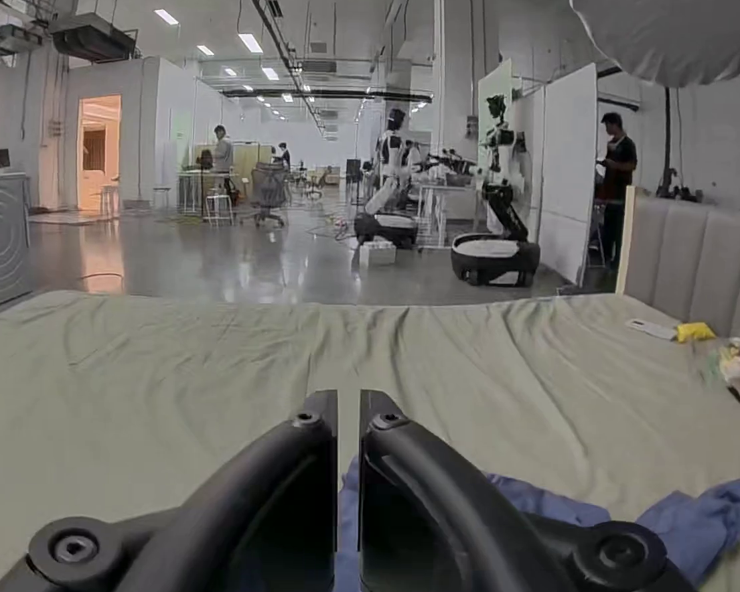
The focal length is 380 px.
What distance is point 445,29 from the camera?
514.3cm

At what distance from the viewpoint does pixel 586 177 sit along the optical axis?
2533 millimetres

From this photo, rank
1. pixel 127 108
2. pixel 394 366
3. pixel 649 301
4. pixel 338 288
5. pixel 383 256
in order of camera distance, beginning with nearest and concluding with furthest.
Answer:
pixel 394 366
pixel 649 301
pixel 338 288
pixel 383 256
pixel 127 108

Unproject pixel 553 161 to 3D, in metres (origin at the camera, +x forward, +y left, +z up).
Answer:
(3.107, -1.713, 1.176)

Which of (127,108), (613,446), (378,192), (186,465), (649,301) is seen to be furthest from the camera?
(127,108)

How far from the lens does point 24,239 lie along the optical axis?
1.85 meters

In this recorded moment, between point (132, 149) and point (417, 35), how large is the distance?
5917 mm

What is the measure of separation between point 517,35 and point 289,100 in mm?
5001

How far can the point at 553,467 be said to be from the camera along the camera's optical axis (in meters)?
0.48

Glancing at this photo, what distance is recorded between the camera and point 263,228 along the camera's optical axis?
5177 mm

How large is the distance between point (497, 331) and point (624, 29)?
3.673 ft

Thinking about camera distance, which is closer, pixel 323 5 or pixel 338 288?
pixel 338 288

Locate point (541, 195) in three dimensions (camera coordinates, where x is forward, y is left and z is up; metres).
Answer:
(3.430, -1.701, 0.928)

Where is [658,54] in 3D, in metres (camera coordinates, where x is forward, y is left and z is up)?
(0.904, -1.049, 0.783)

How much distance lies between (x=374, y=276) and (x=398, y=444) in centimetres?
315.1

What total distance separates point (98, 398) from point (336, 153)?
274.13 inches

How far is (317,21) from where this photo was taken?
6.42 m

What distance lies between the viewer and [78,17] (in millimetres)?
3806

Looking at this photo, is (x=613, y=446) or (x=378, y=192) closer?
(x=613, y=446)

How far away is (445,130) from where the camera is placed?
223.27 inches

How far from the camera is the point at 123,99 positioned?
17.894 ft

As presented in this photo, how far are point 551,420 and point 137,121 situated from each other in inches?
298.58

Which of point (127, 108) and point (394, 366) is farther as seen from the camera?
point (127, 108)
